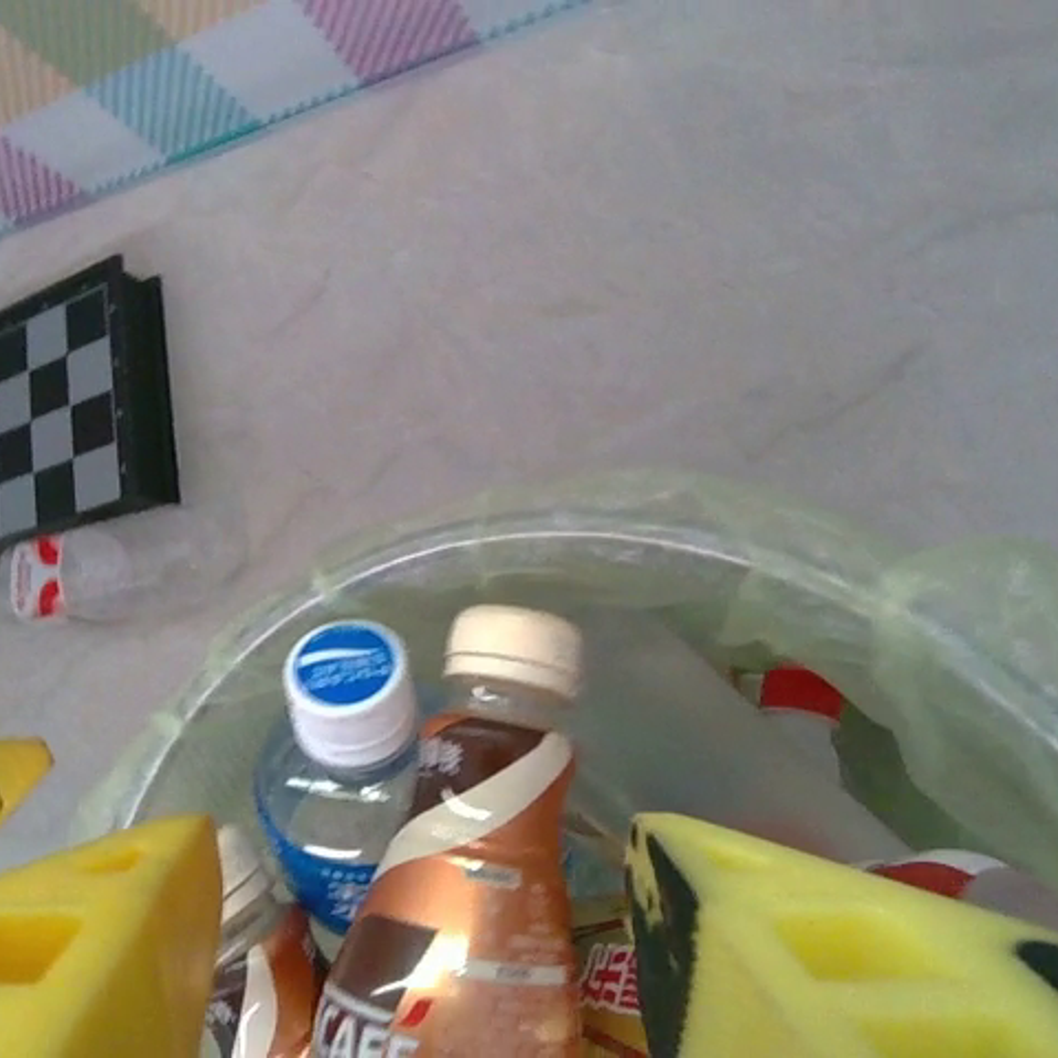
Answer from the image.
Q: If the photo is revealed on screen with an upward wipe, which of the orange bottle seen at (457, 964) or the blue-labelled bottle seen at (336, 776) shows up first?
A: The orange bottle.
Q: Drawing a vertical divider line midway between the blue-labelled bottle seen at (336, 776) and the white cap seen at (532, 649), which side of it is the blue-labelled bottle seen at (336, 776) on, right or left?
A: Left.
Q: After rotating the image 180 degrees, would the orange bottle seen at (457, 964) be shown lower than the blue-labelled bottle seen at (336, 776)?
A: No.
